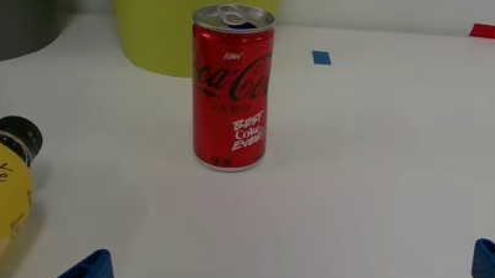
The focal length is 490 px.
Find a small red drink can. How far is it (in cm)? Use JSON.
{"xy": [232, 88], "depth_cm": 30.4}
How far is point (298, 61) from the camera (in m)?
0.529
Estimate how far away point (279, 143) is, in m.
0.380
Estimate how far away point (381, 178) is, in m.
0.352
